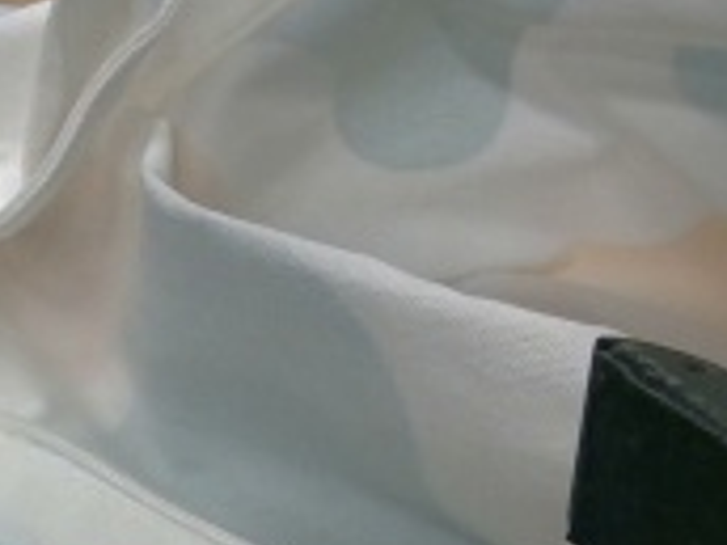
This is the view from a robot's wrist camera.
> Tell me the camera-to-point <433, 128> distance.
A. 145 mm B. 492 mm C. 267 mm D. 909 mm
C
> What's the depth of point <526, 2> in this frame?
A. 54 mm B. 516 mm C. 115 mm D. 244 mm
D
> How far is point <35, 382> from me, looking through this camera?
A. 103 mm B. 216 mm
B
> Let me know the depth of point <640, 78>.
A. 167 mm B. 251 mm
B
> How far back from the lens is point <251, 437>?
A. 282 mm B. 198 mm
B
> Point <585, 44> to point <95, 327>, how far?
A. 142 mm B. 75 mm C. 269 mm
A
